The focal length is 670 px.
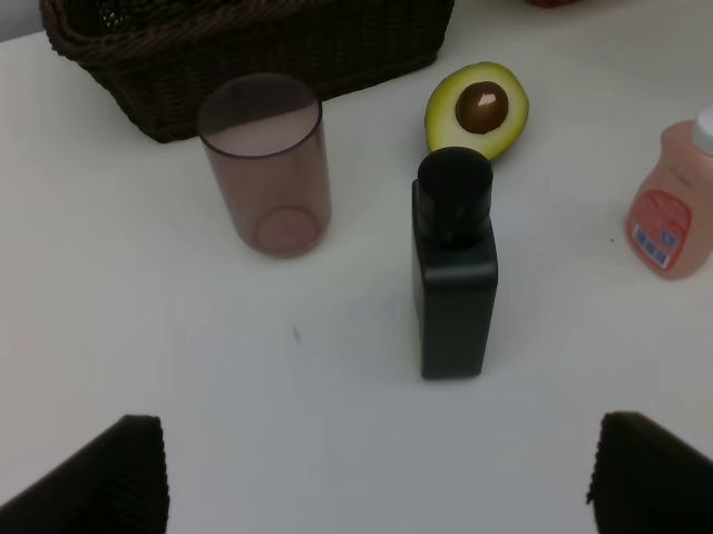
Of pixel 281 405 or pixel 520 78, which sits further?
pixel 520 78

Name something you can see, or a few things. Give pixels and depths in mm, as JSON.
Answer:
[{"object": "cup", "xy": [265, 165], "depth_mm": 347}, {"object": "pump bottle", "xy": [453, 265], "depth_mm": 294}]

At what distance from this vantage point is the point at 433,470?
0.35m

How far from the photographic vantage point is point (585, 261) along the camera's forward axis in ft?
1.41

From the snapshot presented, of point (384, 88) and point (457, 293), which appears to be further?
point (384, 88)

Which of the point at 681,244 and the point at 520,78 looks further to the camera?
the point at 520,78

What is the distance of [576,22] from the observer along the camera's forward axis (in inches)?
22.81

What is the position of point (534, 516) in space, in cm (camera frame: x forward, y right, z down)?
(33.6, 8.4, 12.1)

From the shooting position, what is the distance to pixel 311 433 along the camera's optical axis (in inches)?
14.31

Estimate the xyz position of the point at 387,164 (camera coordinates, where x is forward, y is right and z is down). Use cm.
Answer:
(48.4, 1.7, -7.7)

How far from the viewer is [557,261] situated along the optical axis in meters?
0.43

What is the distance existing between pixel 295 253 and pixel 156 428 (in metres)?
0.31

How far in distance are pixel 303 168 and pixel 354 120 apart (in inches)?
6.32

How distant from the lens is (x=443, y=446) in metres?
0.36

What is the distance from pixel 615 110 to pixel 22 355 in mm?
439

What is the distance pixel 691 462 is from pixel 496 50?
0.51 m

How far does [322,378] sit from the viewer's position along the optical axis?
382 mm

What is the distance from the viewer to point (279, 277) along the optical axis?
42.5 centimetres
